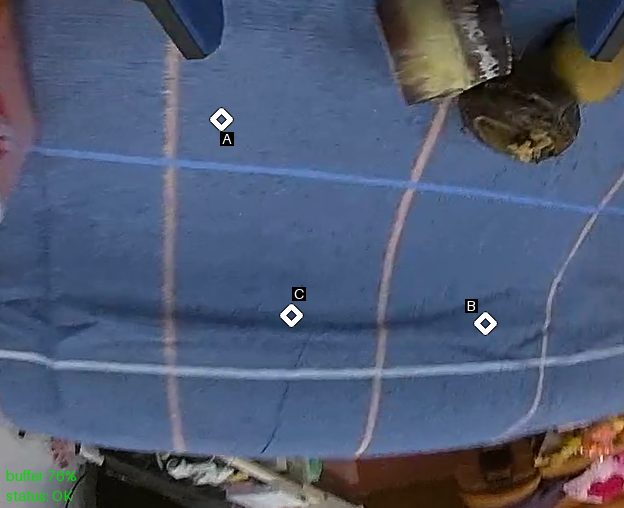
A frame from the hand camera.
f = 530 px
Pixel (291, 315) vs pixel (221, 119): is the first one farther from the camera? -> yep
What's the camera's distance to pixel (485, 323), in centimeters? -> 23.9 cm
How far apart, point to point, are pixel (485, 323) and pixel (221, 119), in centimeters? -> 15.4 cm
